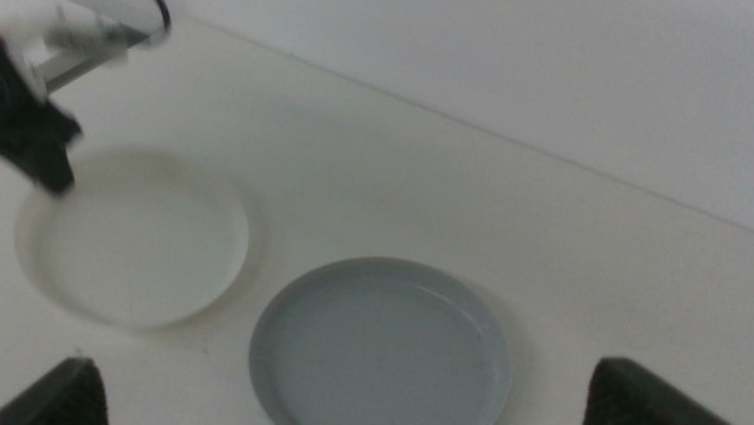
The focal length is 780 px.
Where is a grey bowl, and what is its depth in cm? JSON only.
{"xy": [382, 365], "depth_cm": 56.3}
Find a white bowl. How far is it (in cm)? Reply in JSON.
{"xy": [134, 236], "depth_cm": 67.3}
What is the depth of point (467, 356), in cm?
56.4
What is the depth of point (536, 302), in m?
0.60
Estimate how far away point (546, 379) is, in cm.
55.0
